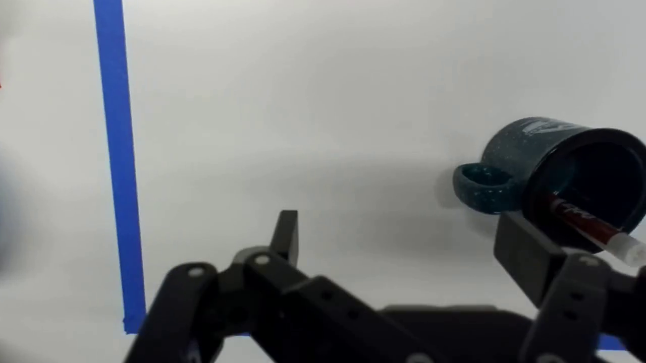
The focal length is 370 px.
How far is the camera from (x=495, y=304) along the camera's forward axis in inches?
16.58

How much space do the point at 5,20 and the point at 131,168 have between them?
0.504 feet

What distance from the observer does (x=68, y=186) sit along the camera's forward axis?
0.360m

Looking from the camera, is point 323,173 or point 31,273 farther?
point 31,273

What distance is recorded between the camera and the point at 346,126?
1.148ft

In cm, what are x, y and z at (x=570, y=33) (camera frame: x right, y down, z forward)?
(21.8, -13.4, 32.9)

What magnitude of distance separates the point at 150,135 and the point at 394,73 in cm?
23.3

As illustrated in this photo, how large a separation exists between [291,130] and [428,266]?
8.20 inches

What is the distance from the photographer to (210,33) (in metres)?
0.319

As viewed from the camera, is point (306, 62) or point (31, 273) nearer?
point (306, 62)

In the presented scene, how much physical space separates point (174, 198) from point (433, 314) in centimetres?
32.7

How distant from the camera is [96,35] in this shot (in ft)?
1.040

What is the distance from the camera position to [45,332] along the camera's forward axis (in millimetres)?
417

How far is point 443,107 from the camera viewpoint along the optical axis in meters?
0.347

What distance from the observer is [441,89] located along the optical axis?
342 mm

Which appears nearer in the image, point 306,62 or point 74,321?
point 306,62

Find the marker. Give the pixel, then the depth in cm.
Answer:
[587,223], 29.3 cm

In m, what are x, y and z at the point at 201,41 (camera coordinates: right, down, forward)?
(-0.108, -0.123, 0.321)
